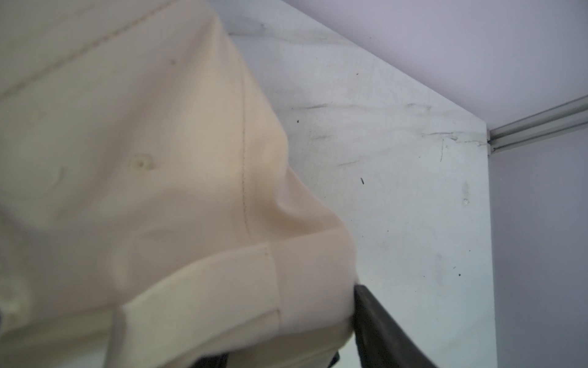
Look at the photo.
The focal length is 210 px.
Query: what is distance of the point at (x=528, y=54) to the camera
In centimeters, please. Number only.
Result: 27
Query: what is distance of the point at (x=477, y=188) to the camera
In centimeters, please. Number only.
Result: 32
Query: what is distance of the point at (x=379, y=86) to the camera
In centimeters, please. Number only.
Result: 29
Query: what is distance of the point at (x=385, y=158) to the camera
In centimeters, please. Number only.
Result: 27
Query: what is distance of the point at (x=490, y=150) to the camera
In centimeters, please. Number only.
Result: 41
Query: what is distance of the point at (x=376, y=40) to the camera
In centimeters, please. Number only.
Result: 29
